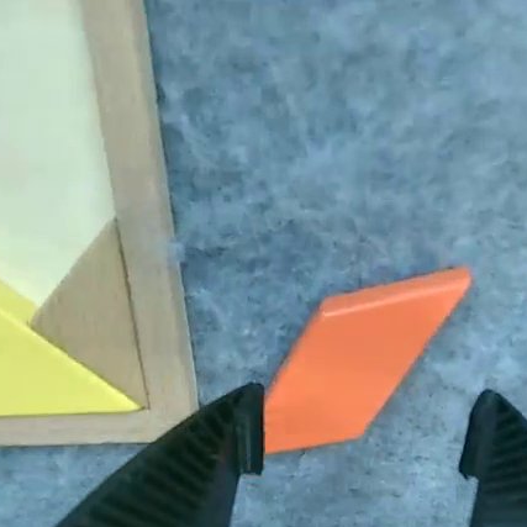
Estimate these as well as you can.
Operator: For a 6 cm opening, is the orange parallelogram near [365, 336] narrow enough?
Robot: Yes.
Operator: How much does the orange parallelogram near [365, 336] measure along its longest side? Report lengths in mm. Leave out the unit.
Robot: 53
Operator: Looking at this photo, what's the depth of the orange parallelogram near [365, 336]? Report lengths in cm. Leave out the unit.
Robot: 12.7
